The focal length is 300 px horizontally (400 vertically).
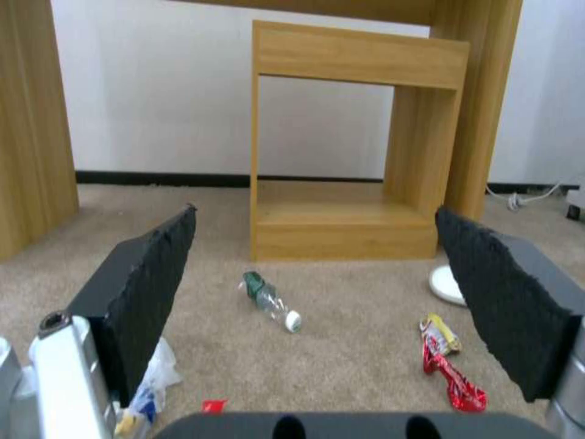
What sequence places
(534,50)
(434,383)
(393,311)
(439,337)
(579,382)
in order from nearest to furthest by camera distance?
(579,382)
(434,383)
(439,337)
(393,311)
(534,50)

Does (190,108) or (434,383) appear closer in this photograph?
(434,383)

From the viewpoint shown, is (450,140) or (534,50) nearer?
(450,140)

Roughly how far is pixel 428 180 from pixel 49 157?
4.088 feet

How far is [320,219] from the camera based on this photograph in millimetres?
884

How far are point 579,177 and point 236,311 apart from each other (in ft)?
6.744

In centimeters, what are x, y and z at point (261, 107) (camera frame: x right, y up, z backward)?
(-14.9, 40.2, -139.5)

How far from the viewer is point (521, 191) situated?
1644 mm

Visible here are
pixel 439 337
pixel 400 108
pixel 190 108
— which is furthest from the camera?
pixel 190 108

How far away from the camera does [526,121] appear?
5.096ft

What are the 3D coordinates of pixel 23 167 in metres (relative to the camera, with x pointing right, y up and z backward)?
(-0.788, 0.112, -0.847)

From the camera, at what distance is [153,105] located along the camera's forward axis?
1319mm

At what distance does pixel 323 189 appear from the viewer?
114.2 centimetres

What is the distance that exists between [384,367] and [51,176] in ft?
3.645

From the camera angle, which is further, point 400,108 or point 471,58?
point 400,108

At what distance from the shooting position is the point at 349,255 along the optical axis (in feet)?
2.930

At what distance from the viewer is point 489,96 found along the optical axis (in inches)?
32.15

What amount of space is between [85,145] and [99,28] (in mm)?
386

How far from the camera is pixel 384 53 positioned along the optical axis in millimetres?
774

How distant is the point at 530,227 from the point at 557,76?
2.463 ft

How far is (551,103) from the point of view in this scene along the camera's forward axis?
154.0cm

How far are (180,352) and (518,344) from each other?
0.581 m

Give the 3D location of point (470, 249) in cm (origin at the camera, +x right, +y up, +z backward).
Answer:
(6.2, -0.8, -10.1)
